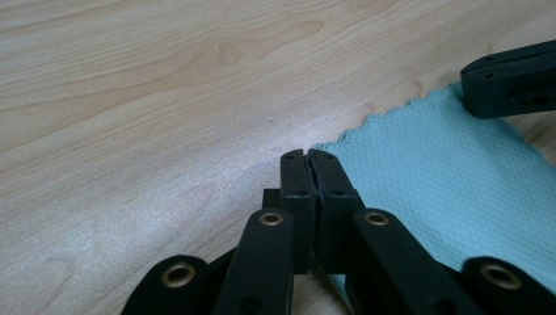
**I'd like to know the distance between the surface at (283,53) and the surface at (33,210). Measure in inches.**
4.8

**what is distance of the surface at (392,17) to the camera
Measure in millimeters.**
169

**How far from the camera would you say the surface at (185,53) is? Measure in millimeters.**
136

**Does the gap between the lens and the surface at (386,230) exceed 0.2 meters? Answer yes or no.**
No

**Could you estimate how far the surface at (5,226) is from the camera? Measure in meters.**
0.094

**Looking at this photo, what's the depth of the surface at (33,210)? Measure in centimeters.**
9.7

